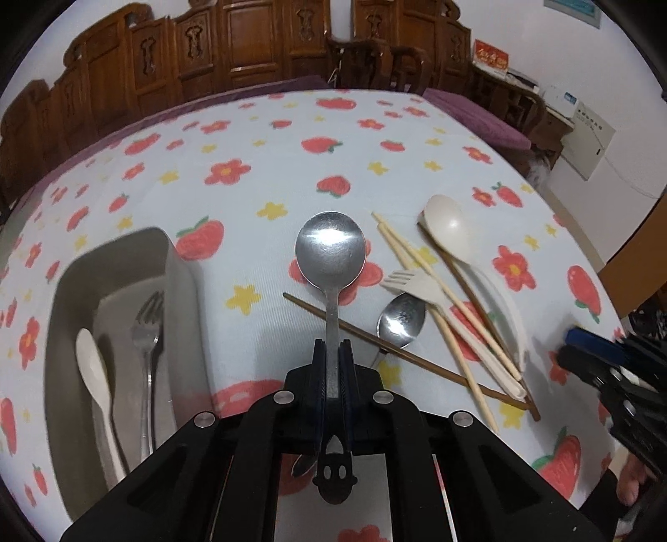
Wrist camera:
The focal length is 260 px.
What's the distance to point (421, 267) from the camera position? I need it in inches. Tell me briefly.
Answer: The camera is 8.0 inches from point (421, 267).
is point (448, 137) further away than 20 inches from cam
Answer: no
Give me the depth of point (492, 377). I need it in inches. Tell me briefly.
Answer: I'd estimate 6.1 inches.
Which of these is closer to the viewer: point (253, 244) or point (221, 136)? Tell me briefly.
Answer: That would be point (253, 244).
